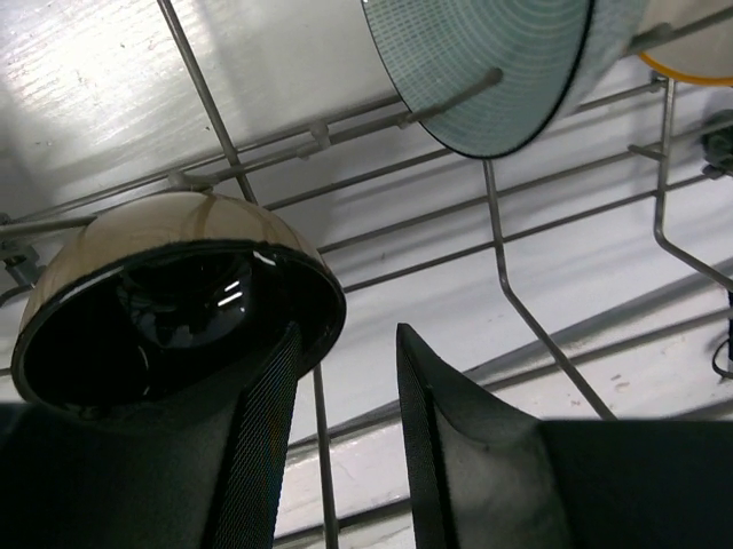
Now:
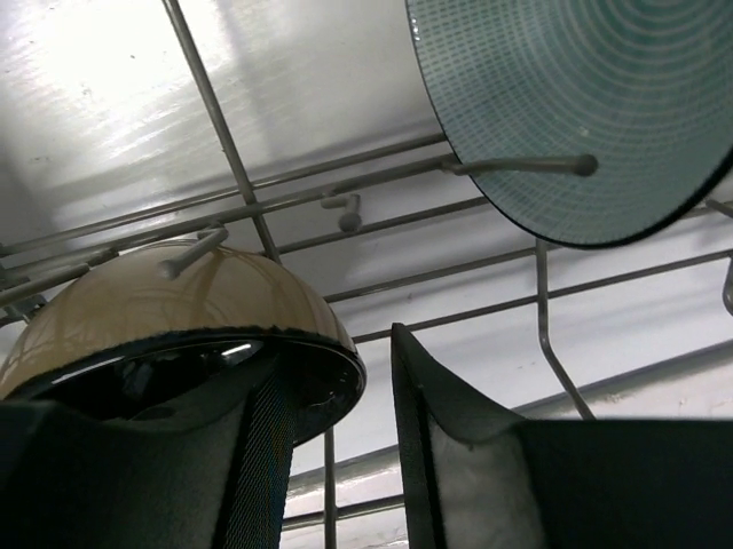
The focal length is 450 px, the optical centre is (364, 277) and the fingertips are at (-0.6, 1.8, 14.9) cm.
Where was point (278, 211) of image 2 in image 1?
[260, 170]
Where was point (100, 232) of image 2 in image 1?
[100, 201]
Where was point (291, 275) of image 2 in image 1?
[276, 216]
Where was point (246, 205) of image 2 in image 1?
[231, 166]
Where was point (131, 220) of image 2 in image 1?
[128, 187]
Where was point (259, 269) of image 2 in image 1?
[248, 209]
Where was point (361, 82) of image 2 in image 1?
[325, 60]
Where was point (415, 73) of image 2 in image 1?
[370, 45]
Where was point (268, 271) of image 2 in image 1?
[257, 211]
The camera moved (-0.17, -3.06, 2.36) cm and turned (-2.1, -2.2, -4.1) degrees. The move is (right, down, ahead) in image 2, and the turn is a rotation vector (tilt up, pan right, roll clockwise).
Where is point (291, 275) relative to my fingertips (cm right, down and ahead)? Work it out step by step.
In image 1: (276, 216)
Lens distortion: small
Corrected for the turn = (276, 216) rotated by (2.1, 2.2, 4.1) degrees = (298, 194)
Disparity in y = 194 - 275 = -81 px
Pixels from centre = 194 - 277 = -83 px
Depth = (focal length × move down - pixels from centre × move ahead) / disparity = (450 × (-3.06) - (-83) × 2.36) / (-81) = (-1377 - (-195.88)) / (-81) = -1181.12 / (-81) = 14.6 cm
Right of the camera = (x - centre x) × depth / focal length = (291 - 364) × 14.6 / 450 = -2.4 cm
Down from the camera = (y - centre y) × depth / focal length = (275 - 277) × 14.6 / 450 = -0.1 cm
Offset = (right, down, depth) - fingertips = (-2.4, -0.1, 14.6) - (-0.6, 1.8, 14.9) = (-1.8, -1.9, -0.3) cm
Would closing now pinch that exact spot? maybe
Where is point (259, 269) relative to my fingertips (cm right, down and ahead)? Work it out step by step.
In image 1: (248, 209)
Lens distortion: small
Corrected for the turn = (248, 209) rotated by (2.1, 2.2, 4.1) degrees = (271, 185)
Disparity in y = 185 - 269 = -84 px
Pixels from centre = 185 - 277 = -92 px
Depth = (focal length × move down - pixels from centre × move ahead) / disparity = (450 × (-3.06) - (-92) × 2.36) / (-84) = (-1377 - (-217.12)) / (-84) = -1159.88 / (-84) = 13.8 cm
Right of the camera = (x - centre x) × depth / focal length = (259 - 364) × 13.8 / 450 = -3.2 cm
Down from the camera = (y - centre y) × depth / focal length = (269 - 277) × 13.8 / 450 = -0.2 cm
Offset = (right, down, depth) - fingertips = (-3.2, -0.2, 13.8) - (-0.6, 1.8, 14.9) = (-2.6, -2.0, -1.1) cm
Would closing now pinch that exact spot? no
